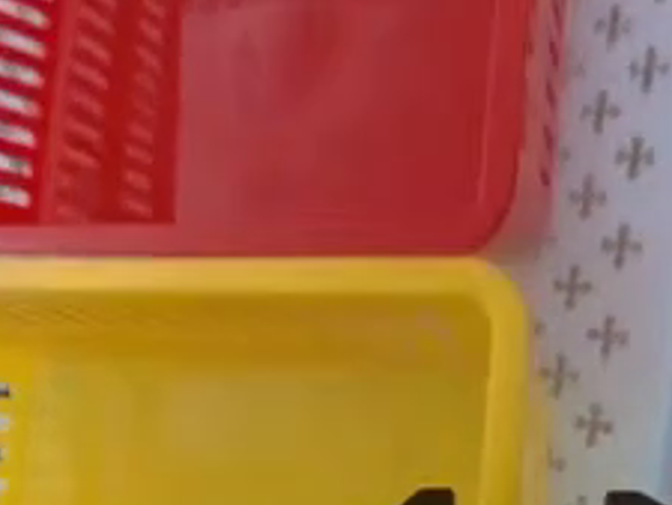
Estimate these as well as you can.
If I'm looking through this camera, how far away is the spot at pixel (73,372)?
About 22.9 centimeters
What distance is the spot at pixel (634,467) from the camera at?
About 15.9 centimeters
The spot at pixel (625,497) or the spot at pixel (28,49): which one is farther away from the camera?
The spot at pixel (28,49)
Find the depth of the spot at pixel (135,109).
About 25.9 centimeters
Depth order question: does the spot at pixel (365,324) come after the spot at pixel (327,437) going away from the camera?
No
